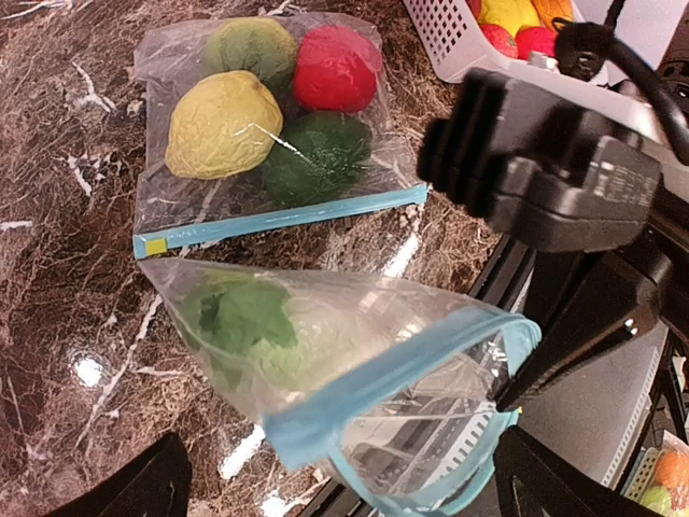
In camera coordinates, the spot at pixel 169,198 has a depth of 256 mm.
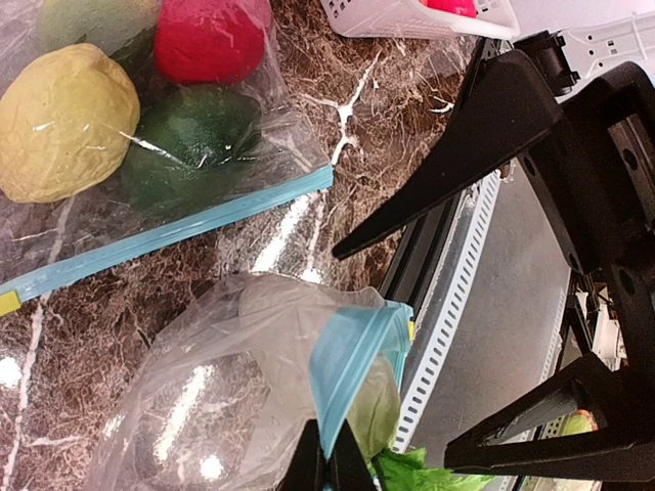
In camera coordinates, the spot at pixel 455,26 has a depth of 224 mm.
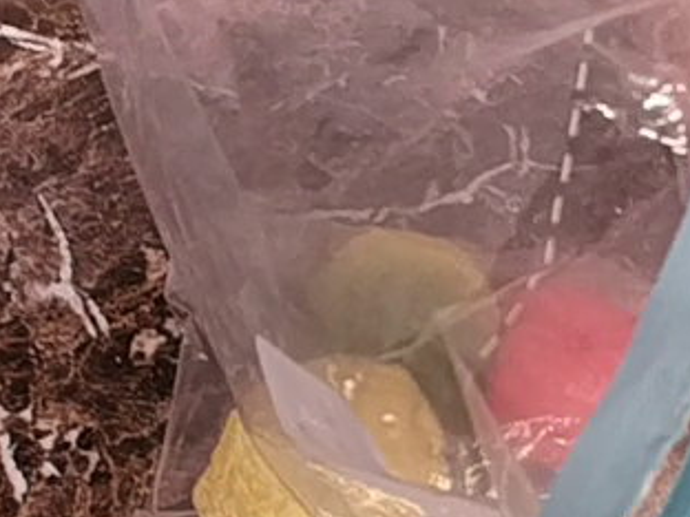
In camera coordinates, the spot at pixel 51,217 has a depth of 310 mm.
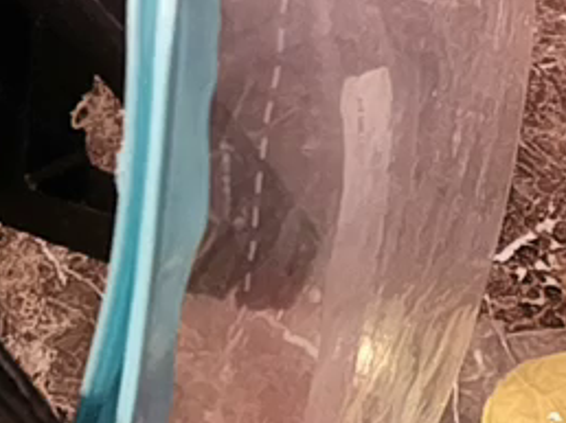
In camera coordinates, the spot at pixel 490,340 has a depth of 353 mm.
